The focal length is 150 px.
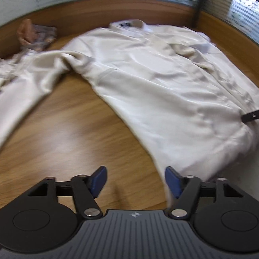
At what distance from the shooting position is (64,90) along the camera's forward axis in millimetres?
268

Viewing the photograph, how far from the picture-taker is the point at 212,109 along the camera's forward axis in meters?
0.264

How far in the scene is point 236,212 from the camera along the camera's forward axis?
4.8 centimetres

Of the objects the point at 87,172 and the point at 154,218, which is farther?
the point at 87,172

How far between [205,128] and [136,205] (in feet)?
0.559

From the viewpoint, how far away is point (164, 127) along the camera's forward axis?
0.227 m

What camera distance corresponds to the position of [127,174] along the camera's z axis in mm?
189

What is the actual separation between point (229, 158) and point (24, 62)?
1.857 ft

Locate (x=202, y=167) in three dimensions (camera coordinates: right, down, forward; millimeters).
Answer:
(106, 55, 194)

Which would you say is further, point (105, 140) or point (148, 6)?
point (148, 6)

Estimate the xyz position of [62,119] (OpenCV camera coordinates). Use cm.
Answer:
(-11.0, -1.6, 22.8)

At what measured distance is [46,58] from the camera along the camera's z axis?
0.989 feet

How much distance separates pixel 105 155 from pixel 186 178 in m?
0.127

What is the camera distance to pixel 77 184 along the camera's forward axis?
0.086m

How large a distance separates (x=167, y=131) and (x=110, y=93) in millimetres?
119

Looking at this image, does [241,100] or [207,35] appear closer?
[241,100]

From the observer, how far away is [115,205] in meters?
0.164
